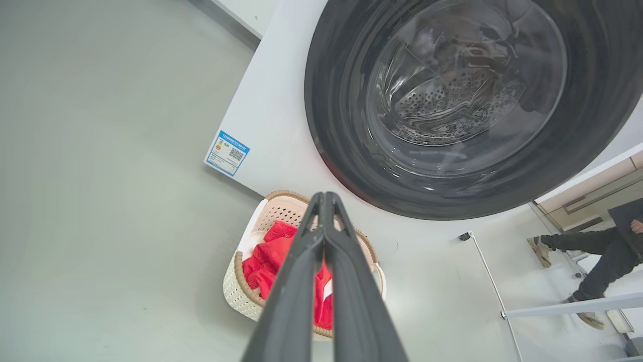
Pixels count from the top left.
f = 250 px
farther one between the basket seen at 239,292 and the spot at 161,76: spot at 161,76
